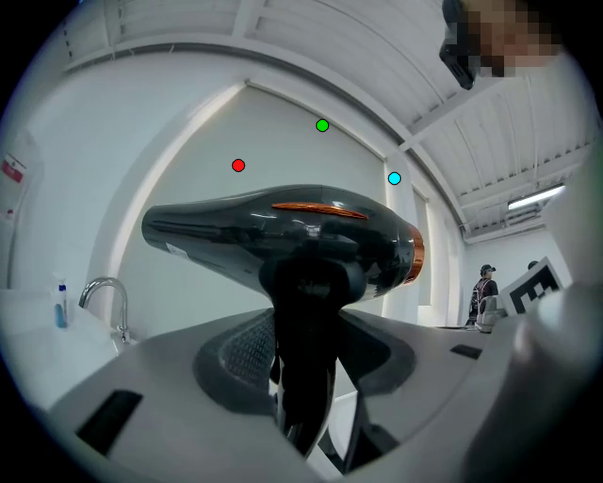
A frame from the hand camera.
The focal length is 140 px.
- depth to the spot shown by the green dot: 96.3 centimeters
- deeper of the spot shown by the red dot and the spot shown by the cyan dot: the spot shown by the cyan dot
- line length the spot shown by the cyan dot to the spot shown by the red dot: 130.5 centimeters
